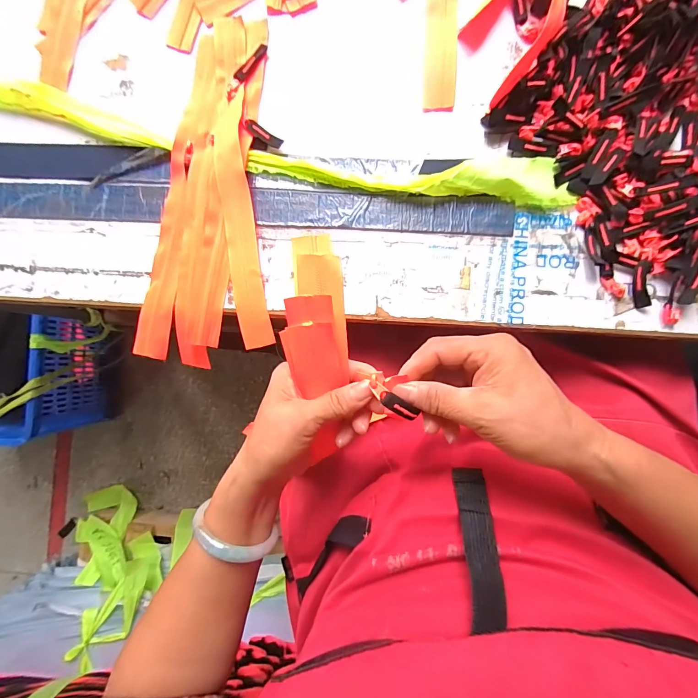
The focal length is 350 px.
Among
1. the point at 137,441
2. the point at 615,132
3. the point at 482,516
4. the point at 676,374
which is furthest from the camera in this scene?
the point at 137,441

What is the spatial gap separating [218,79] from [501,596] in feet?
1.70

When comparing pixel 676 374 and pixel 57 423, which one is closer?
pixel 676 374

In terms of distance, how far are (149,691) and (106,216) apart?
432 millimetres

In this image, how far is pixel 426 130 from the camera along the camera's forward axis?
1.179 ft

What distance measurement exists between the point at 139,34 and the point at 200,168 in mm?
174

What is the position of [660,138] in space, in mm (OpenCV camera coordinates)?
(289, -196, 326)

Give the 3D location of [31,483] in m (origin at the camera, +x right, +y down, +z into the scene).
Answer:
(-1.035, 0.438, 1.146)

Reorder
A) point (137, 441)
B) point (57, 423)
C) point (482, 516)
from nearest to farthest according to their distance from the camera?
1. point (482, 516)
2. point (57, 423)
3. point (137, 441)

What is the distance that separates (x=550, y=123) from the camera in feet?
1.09

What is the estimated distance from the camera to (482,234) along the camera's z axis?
1.147ft

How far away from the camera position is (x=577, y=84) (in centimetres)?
33.2

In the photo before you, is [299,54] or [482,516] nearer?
[482,516]

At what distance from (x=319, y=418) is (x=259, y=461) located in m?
0.06

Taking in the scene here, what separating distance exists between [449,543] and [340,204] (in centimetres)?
32.1

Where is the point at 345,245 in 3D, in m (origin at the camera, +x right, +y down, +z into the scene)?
(-0.004, -0.107, 0.362)

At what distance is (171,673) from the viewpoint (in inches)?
10.51

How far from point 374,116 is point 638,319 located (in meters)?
0.33

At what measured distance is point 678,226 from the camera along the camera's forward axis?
0.31 meters

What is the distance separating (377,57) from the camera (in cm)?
37.0

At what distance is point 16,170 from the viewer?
41.0 cm

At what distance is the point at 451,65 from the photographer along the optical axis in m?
0.35

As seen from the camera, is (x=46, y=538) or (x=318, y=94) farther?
(x=46, y=538)
